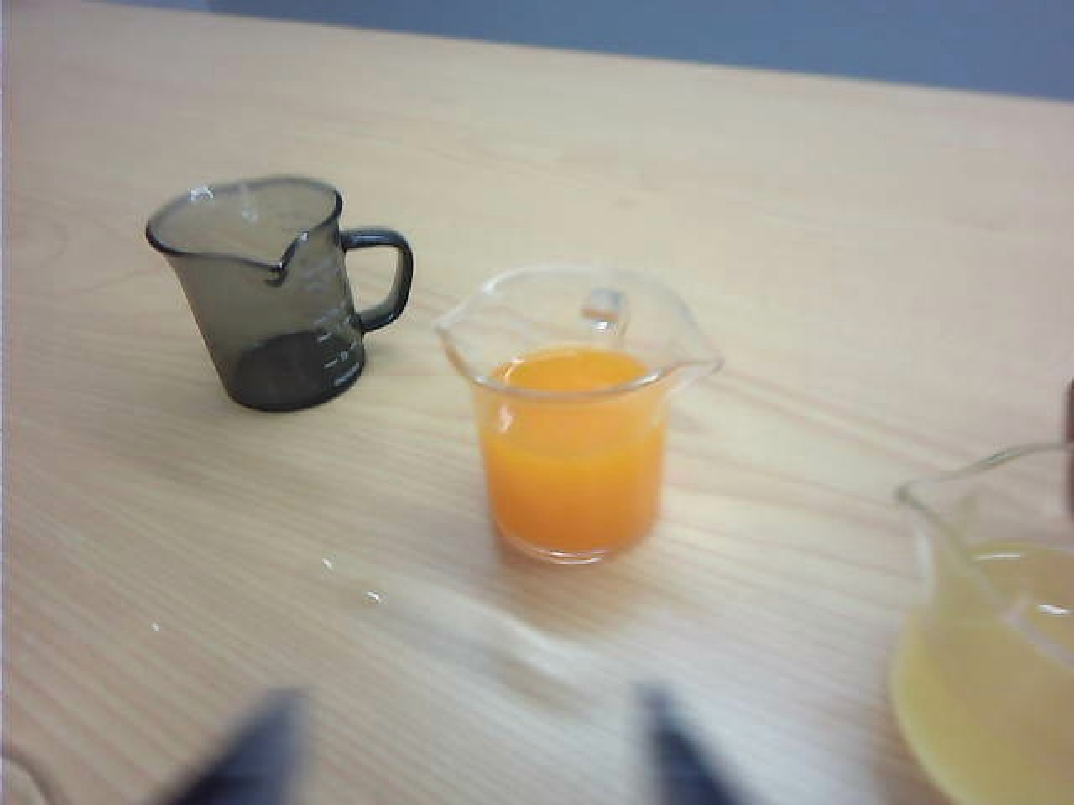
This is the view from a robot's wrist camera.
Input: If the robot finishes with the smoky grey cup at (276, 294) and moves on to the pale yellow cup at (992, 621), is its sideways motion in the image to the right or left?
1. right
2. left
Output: 1.
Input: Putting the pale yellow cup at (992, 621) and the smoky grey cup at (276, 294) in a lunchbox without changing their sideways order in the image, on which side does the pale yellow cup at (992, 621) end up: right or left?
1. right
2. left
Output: 1.
